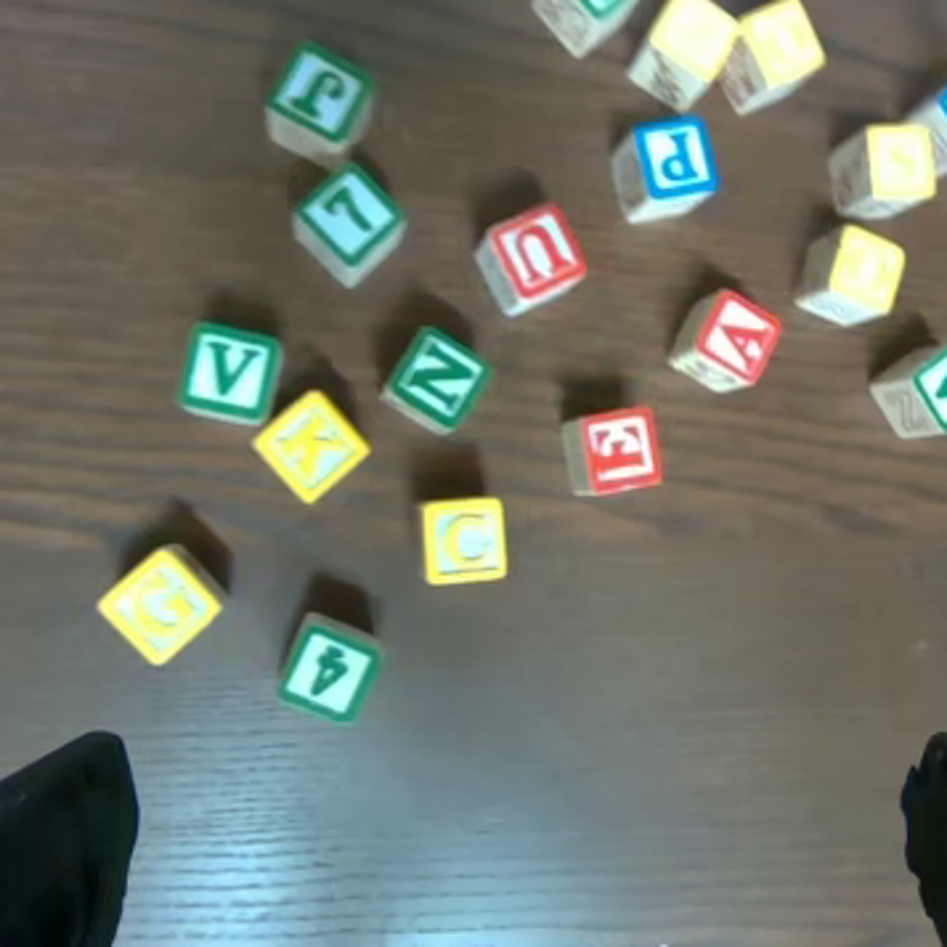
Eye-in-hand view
The width of the green block at x=436, y=385 is 0.031 metres.
